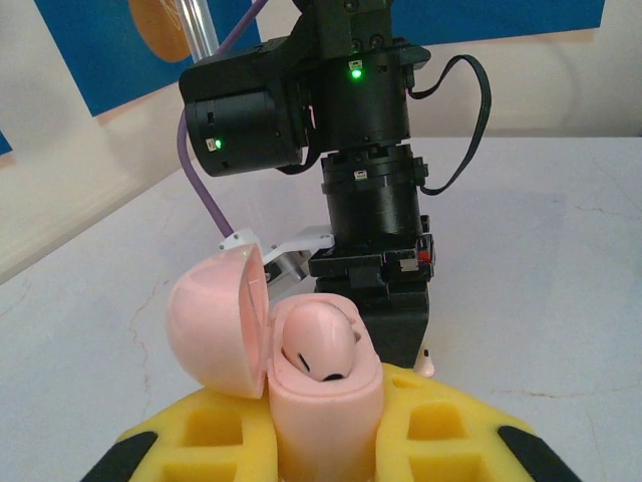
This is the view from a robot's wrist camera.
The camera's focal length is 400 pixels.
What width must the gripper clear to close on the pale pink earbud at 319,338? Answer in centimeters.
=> 1.3
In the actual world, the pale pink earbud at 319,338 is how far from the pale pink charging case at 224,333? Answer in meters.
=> 0.017
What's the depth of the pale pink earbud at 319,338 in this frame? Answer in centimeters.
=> 7.0
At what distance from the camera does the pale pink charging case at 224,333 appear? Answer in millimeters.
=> 65
